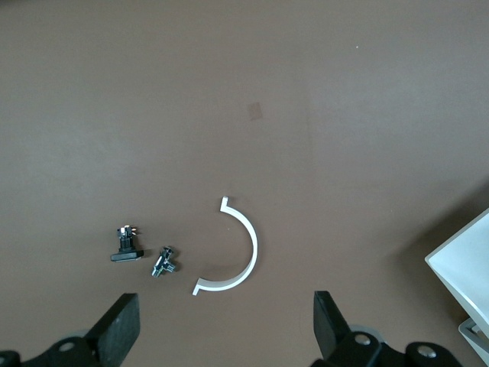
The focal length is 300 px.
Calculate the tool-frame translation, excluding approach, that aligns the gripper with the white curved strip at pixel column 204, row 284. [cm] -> 7.2 cm left and 16.0 cm down.
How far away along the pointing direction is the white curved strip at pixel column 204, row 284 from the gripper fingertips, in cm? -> Roughly 38.8 cm.
